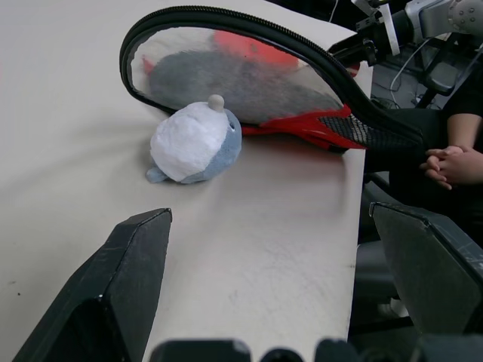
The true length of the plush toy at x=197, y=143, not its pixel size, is 9 cm.
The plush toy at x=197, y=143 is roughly 6 cm across.
